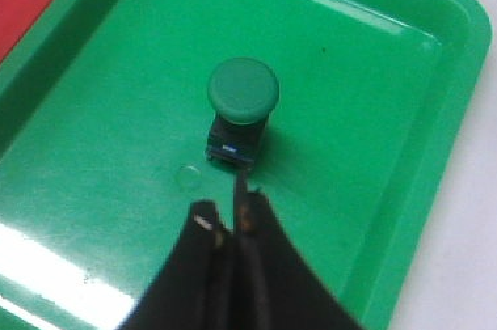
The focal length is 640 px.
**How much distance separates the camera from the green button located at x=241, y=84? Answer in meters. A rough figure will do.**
0.33 meters.

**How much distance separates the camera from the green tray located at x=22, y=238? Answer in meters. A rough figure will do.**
0.36 meters.

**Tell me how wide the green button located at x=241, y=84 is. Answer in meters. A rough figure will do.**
0.04 meters.

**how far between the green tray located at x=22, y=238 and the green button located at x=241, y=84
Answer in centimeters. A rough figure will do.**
15 centimeters.

